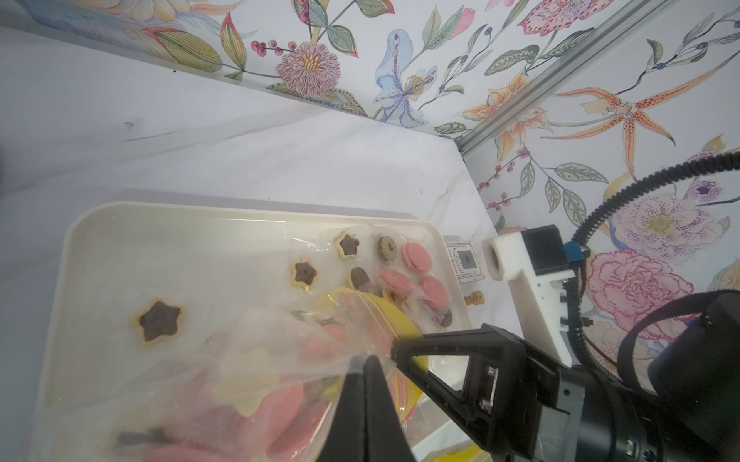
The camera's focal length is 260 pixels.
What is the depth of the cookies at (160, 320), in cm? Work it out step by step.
Physical span: about 2.5 cm
Edge pixels: (153, 303), (167, 337)
Span in pixels = sqrt((167 - 153)^2 + (337 - 303)^2) = 37 px
Depth = focal length * physical span / span in pixels = 260 * 2.5 / 37 = 17.6 cm
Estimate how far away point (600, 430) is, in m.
0.151
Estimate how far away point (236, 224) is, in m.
0.237
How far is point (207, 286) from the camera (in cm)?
20.8
